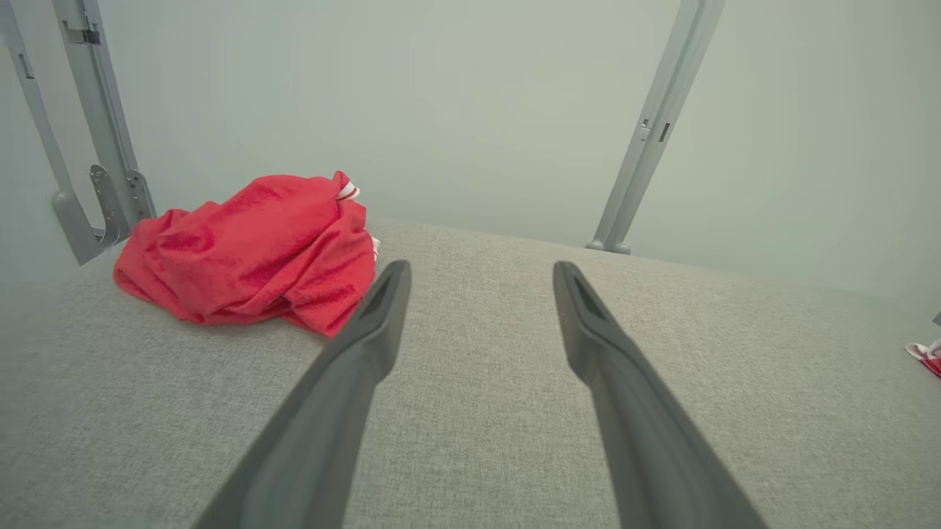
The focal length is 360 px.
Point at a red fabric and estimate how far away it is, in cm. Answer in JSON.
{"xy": [259, 258], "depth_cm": 23.9}
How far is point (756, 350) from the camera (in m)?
0.32
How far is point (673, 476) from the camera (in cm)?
5.4
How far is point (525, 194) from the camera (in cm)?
72.9
